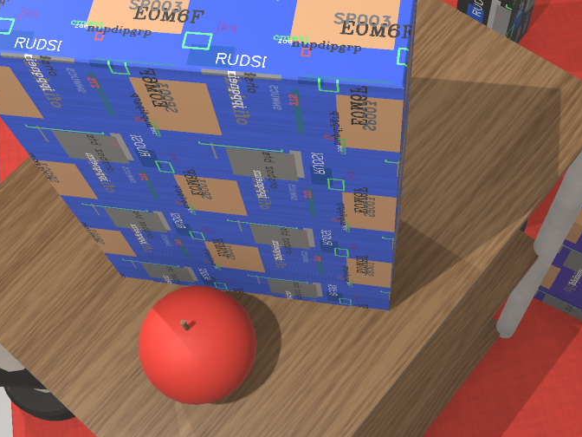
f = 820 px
the box near (214,133) vs the spot at (380,361), which is further away The spot at (380,361)
How far away from the viewer does the spot at (260,362) sit? 45.6 centimeters
How far is the spot at (544,348) from me, looking through this camera? 91.5 centimeters
What's the spatial distance between the box near (214,133) and the spot at (544,348)? 70.4 centimeters
What depth does the camera see the spot at (42,55) at? 27.8 centimeters
camera to the spot at (61,335) longer than camera to the spot at (520,35)? (Y/N) N
Compute the norm of the vector from the spot at (520,35) to the spot at (380,361). 74.2 centimeters
Camera distance of the spot at (29,375)? 81.7 centimeters
